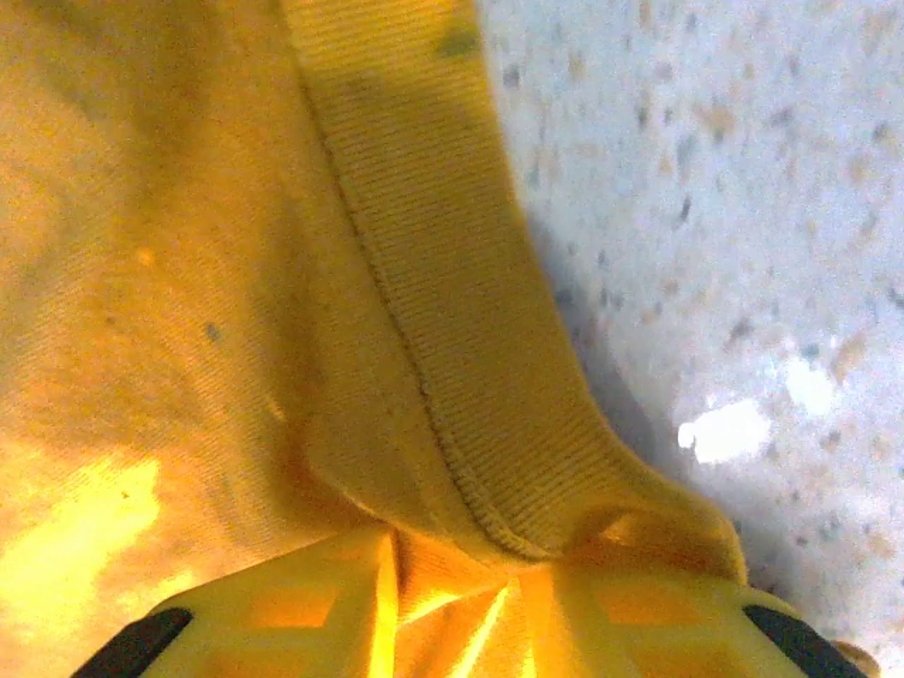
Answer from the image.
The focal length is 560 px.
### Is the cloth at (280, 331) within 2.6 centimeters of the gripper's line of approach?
no

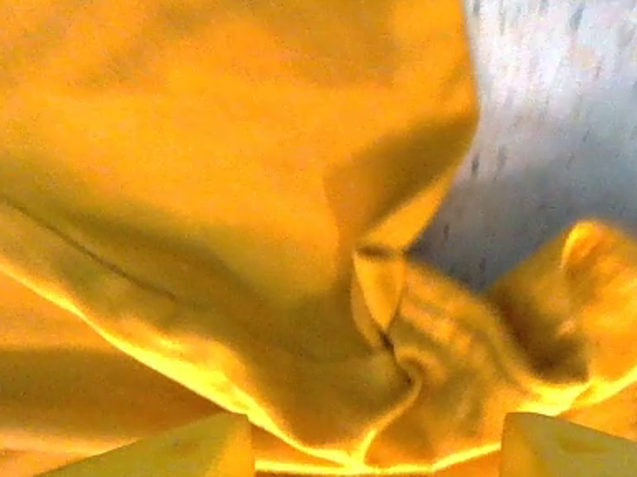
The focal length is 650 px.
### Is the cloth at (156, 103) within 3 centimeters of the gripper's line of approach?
no

